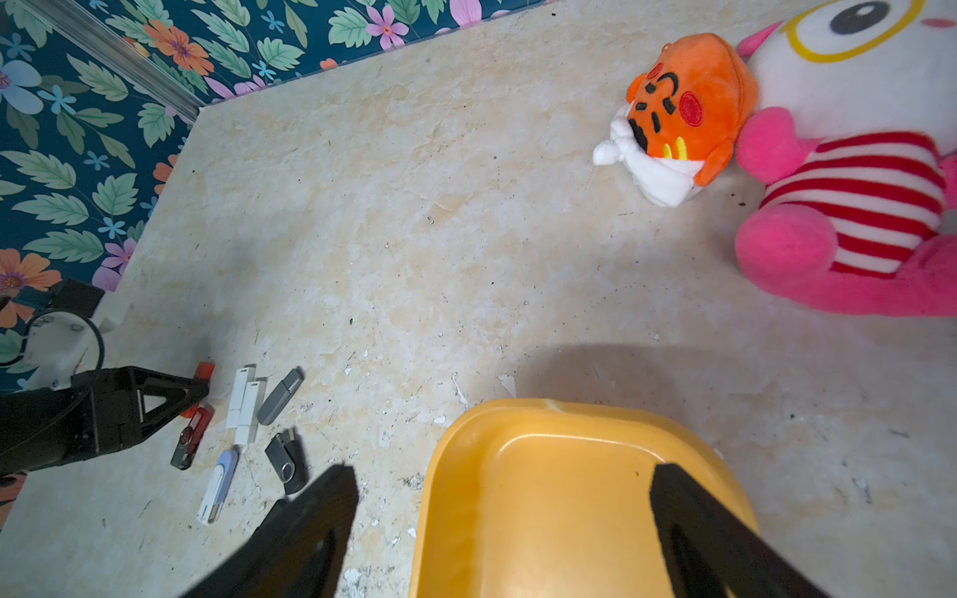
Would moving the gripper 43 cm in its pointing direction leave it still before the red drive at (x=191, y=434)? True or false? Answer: false
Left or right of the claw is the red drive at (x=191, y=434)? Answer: left
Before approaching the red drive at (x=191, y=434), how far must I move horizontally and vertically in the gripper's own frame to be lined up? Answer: 31.1 cm to the left; 18.9 cm down
